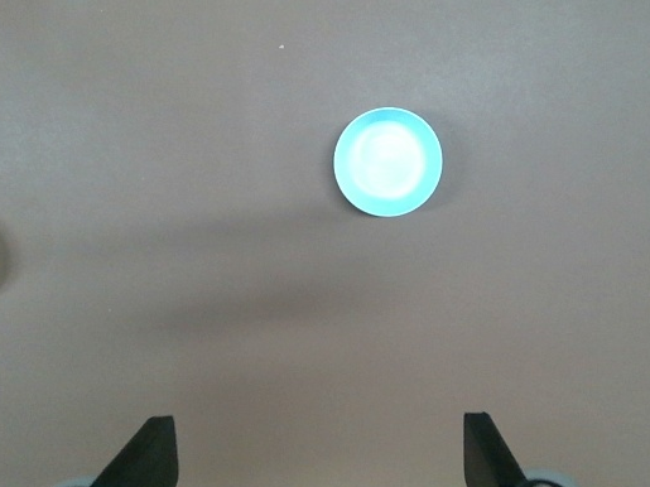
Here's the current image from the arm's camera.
- I need to know which is nearer the camera, the point at (525, 420) or the point at (505, 41).
A: the point at (505, 41) B: the point at (525, 420)
- A: the point at (505, 41)
- What distance is the point at (404, 434) from the camera at?
A: 107.2 inches B: 66.3 inches C: 41.0 inches D: 25.3 inches
- D: 25.3 inches
- From where the camera sits, does the point at (531, 453) lie nearer than the point at (499, 39)?
A: No B: Yes
- A: No
- What is the Euclidean distance between the point at (400, 149) and the point at (531, 453)?
A: 45.3 inches B: 17.4 inches C: 28.1 inches
- B: 17.4 inches
- What depth would a depth sensor at the camera report for the point at (619, 398)?
A: 24.2 inches B: 47.4 inches C: 93.1 inches
- A: 24.2 inches
- Estimate the camera's range to the point at (400, 149).
A: 4.9 inches B: 22.7 inches C: 10.5 inches D: 48.8 inches
- B: 22.7 inches
